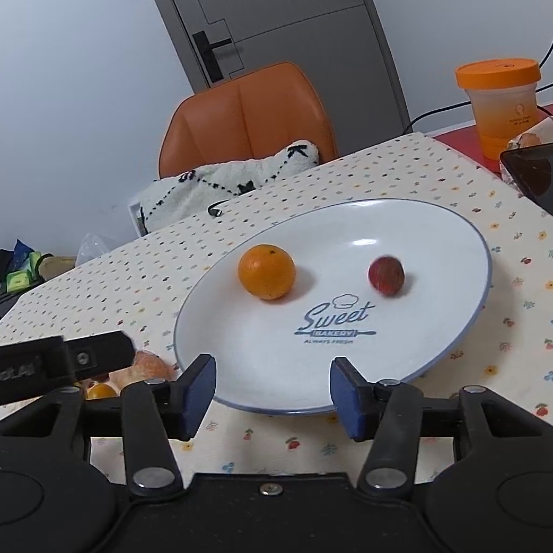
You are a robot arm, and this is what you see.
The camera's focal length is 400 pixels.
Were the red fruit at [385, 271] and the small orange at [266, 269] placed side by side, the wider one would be the small orange.
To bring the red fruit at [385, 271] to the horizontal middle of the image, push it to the left.
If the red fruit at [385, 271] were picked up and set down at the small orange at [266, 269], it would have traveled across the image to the left.
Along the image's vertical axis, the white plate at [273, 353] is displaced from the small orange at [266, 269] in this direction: down.
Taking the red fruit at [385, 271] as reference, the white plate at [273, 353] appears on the left side in the photo.
